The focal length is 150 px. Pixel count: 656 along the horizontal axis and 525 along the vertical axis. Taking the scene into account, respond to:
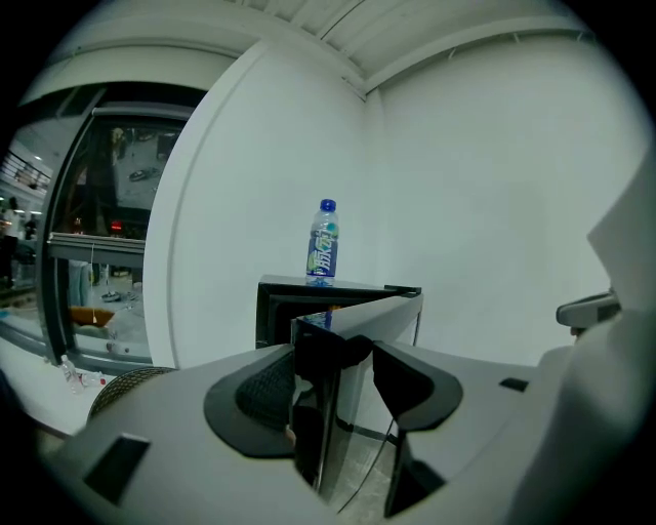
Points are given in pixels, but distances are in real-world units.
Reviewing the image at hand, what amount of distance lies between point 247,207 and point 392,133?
1.050 metres

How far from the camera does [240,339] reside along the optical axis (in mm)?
522

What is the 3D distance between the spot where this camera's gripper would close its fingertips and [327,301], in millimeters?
202

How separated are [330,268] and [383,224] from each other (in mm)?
632

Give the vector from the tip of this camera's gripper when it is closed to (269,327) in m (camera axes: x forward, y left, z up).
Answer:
(0.148, 0.120, -0.064)

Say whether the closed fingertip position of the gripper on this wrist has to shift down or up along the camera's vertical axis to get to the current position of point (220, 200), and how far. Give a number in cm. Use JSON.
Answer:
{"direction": "up", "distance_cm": 28.8}

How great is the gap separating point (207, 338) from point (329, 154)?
1055 mm

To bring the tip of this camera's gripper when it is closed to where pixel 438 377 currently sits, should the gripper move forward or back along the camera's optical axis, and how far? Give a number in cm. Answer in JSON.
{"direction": "back", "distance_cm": 6.1}

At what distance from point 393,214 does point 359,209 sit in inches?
7.90

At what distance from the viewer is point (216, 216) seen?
47.9 centimetres

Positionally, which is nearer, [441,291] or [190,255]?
[190,255]

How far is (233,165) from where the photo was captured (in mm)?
498

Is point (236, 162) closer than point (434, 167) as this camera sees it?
Yes

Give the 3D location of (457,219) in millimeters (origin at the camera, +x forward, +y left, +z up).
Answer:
(583, -581, 199)

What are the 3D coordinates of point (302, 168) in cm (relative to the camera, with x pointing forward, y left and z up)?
(67.9, 13.8, 46.0)

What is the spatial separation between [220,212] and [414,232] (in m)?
0.874

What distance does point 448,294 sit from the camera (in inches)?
23.39

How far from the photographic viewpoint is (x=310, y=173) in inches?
27.61

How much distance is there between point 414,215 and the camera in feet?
2.428

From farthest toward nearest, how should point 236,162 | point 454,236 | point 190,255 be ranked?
point 454,236 → point 236,162 → point 190,255

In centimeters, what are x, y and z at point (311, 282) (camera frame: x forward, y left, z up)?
(35.2, 4.6, -4.5)

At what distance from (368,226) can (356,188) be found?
0.247 meters

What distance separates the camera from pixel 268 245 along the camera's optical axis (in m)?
0.595

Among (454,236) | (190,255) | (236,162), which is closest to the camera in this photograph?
(190,255)

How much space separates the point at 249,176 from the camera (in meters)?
0.540

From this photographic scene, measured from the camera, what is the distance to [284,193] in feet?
2.068

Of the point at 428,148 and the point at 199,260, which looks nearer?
the point at 199,260
